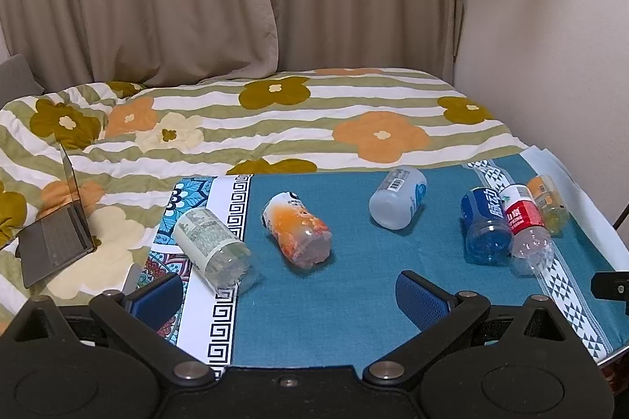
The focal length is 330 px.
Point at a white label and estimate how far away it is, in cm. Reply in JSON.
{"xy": [212, 243], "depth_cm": 35.4}
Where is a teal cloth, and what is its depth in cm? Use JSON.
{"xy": [340, 318], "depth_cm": 34.4}
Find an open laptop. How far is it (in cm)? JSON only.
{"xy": [60, 225], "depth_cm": 74.8}
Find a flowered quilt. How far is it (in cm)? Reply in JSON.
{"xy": [251, 123], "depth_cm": 105.7}
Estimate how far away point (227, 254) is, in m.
0.35
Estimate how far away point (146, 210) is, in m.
0.78
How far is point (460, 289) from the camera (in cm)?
35.4
